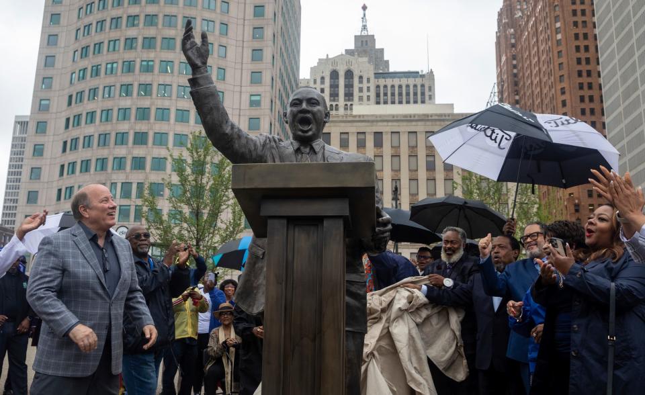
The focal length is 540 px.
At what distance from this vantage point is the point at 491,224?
29.9ft

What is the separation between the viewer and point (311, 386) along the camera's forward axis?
243cm

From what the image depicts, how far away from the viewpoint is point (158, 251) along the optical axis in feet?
169

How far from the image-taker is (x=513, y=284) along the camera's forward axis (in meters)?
5.70

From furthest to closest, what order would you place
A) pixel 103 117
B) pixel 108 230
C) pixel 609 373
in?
pixel 103 117
pixel 108 230
pixel 609 373

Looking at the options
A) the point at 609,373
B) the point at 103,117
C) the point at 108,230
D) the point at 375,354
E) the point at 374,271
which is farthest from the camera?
the point at 103,117

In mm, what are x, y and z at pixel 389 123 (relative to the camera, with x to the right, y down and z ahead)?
(8539, -9397, 69000)

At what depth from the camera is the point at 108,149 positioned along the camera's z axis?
5694 cm

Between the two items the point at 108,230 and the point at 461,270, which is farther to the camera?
the point at 461,270

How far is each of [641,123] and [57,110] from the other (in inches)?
2747

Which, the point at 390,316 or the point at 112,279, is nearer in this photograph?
the point at 112,279

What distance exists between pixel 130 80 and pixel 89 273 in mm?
59812

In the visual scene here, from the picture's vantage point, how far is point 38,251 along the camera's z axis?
12.5ft

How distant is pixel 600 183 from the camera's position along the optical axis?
351cm

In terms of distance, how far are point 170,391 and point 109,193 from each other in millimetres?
4276

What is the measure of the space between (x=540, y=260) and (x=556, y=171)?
10.1 ft

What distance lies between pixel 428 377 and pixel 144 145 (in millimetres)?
55214

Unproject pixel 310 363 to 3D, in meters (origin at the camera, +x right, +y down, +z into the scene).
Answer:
(-0.06, 0.75, 2.44)

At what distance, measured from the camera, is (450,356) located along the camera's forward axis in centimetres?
613

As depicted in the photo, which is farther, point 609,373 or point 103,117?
point 103,117

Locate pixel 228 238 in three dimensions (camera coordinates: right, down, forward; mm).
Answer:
(-4947, 2166, 28312)

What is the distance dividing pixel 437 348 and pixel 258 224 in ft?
13.3

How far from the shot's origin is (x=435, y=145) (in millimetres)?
7715
